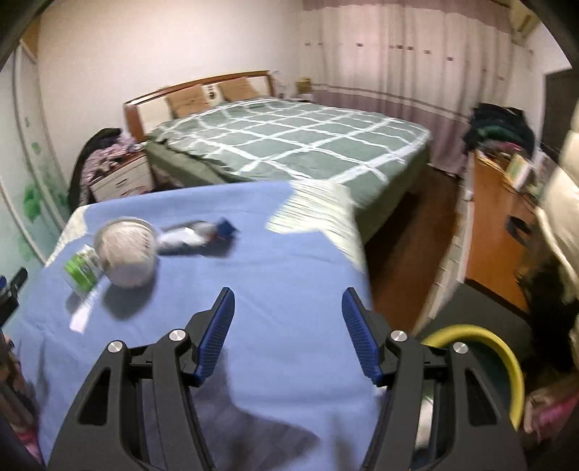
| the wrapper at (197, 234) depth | 28 cm. |
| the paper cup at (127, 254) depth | 20 cm. |
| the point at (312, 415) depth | 14 cm. |
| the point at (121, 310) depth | 21 cm. |
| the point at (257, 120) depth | 169 cm. |
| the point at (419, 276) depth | 121 cm. |
